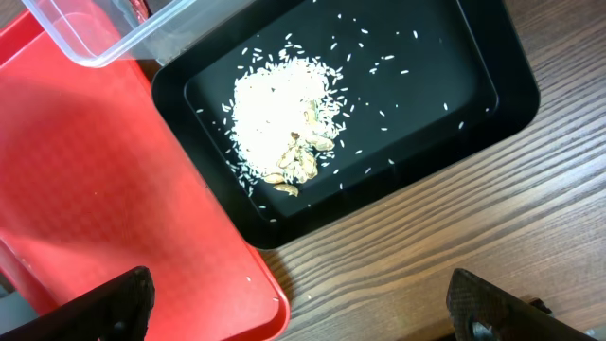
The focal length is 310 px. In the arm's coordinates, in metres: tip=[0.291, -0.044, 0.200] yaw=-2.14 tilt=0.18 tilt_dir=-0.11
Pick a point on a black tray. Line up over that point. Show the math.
Black tray: pixel (464, 60)
Where the gripper would land: (318, 150)
Offset right in the picture ≈ 0.123 m
Offset up in the picture ≈ 0.080 m
Picture right, in the arm's axes = (cos(yaw), sin(yaw)) = (cos(-2.14), sin(-2.14)) = (-0.539, -0.842)
Picture up, in the arm's axes = (-sin(yaw), cos(yaw)) = (0.842, -0.539)
Move = offset right * picture right + offset up * picture up = 0.123 * (-0.539, -0.842) + 0.080 * (0.842, -0.539) = (0.001, -0.147) m
New position = tip + move = (0.291, -0.044) + (0.001, -0.147) = (0.292, -0.191) m
Length of the move = sqrt(0.001^2 + (-0.147)^2) = 0.147 m
Lined up to begin with (within 0.02 m)? 0.147 >= 0.02, so no
